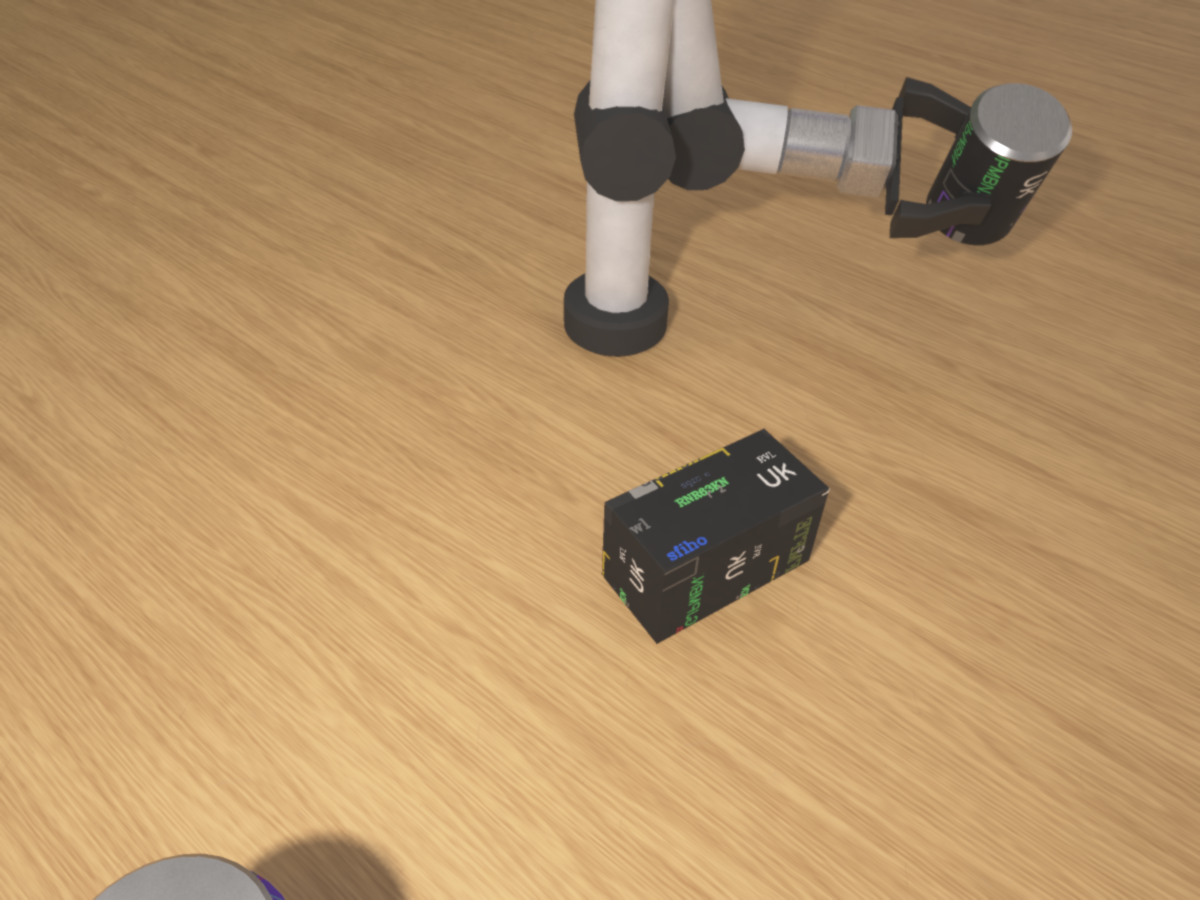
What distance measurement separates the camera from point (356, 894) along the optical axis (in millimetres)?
473

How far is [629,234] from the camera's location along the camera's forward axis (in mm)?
720

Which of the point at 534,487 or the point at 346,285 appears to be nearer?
the point at 534,487

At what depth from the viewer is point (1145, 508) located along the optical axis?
2.213 ft

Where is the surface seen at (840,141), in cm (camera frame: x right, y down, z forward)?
(18.5, -23.7, 71.6)

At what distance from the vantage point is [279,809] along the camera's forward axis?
1.650ft

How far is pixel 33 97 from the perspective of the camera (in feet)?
3.642

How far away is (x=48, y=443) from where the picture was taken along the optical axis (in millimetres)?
697

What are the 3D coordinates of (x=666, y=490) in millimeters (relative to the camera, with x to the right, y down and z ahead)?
(41, 25, 576)

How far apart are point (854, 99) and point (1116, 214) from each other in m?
0.346

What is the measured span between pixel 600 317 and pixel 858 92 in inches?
24.42

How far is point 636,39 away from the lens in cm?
61.6

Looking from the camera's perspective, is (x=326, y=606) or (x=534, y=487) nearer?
(x=326, y=606)

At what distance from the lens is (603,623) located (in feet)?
1.946

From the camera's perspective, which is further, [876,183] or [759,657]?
[876,183]

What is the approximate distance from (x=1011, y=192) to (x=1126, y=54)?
787 millimetres

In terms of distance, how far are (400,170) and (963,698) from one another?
2.515 ft

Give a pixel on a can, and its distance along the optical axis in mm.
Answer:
(1002,157), 675 mm
